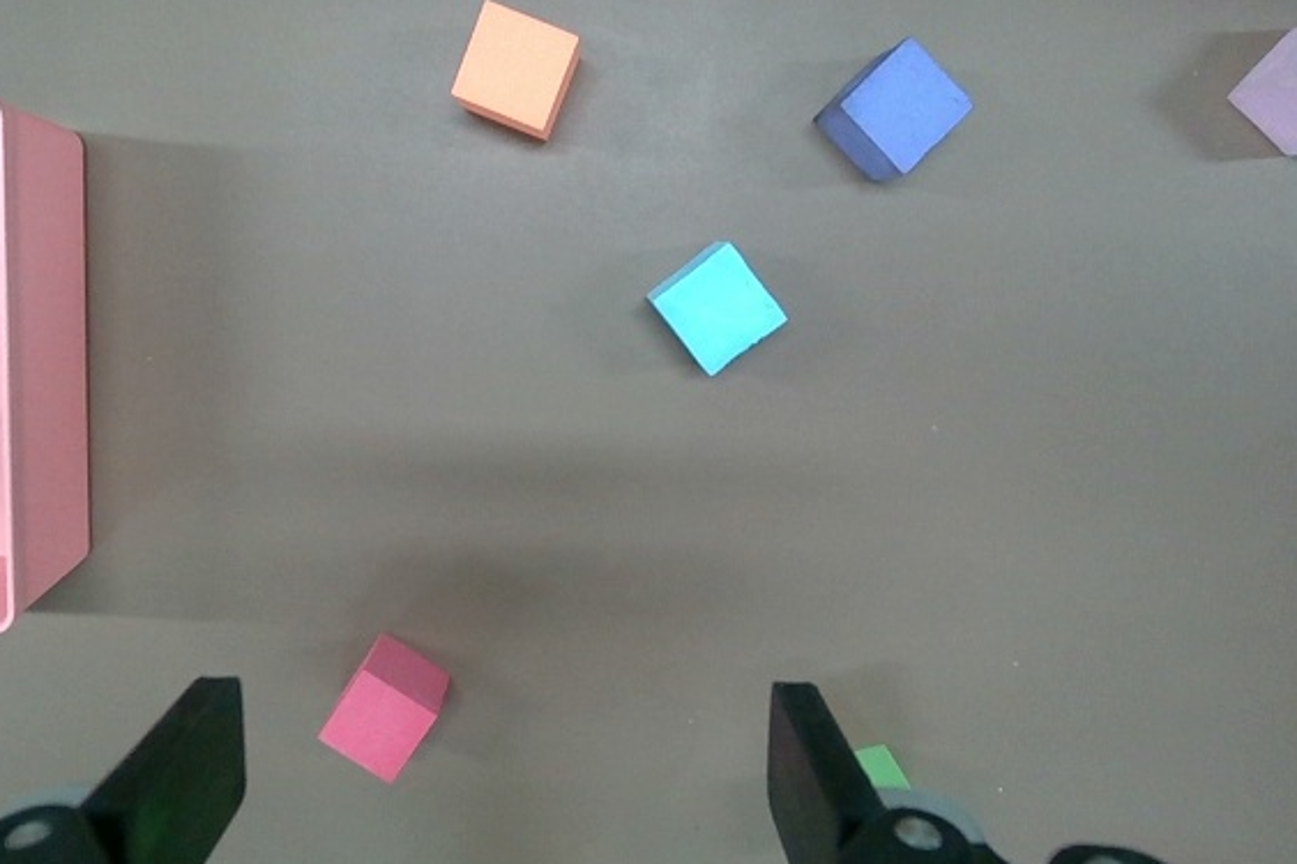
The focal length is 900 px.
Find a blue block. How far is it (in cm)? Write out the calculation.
Pixel: (722, 309)
Edges: (686, 266), (747, 347)
Apparent size = sqrt((747 - 686)**2 + (347 - 266)**2) = 101 px
Real size ~ 6.3 cm
Distance from the camera = focal length * real size / apparent size = 900 * 6.3 / 101 = 56.1 cm
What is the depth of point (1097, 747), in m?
0.649
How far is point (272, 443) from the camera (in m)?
0.623
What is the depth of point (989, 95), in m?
0.589
